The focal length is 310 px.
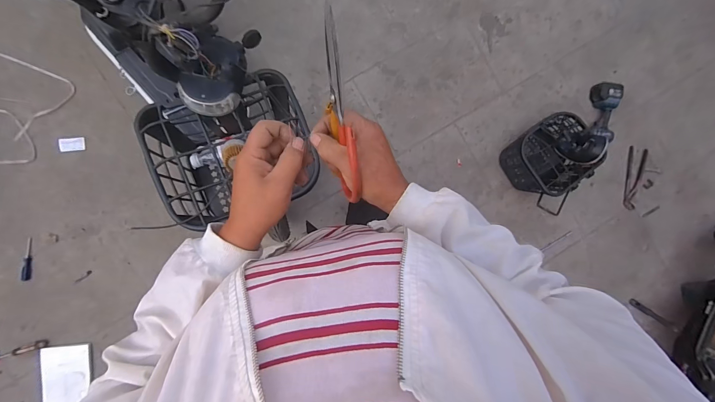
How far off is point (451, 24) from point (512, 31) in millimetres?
303

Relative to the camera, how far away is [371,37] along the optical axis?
1422 millimetres

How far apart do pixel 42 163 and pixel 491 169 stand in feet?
6.34

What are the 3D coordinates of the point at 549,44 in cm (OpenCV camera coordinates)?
(93.7, -76.3, 152.5)

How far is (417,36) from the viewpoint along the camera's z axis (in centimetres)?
145.4

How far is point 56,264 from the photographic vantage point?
126.3 cm

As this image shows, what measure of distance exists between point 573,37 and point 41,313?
265.9cm

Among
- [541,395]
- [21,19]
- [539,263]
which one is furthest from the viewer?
[21,19]

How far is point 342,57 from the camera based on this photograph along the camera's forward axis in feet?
4.65

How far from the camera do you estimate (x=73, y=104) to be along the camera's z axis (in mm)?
1292

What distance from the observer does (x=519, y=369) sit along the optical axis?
0.613ft

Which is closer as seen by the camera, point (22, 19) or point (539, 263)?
point (539, 263)

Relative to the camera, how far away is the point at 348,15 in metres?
1.43

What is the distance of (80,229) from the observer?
1.27m

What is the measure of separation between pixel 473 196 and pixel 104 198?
161.5 cm

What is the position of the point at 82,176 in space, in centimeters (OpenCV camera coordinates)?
(-114.1, -10.0, 129.6)

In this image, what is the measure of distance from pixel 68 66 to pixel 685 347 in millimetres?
2981

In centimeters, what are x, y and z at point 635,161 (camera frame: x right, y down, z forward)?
(141.8, -20.1, 159.7)

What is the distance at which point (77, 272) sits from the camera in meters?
1.27

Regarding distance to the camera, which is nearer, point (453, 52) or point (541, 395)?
point (541, 395)

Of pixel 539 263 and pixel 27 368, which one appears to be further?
pixel 27 368

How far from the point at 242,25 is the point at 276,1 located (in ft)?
0.61

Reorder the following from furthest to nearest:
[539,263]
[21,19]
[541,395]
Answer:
[21,19], [539,263], [541,395]
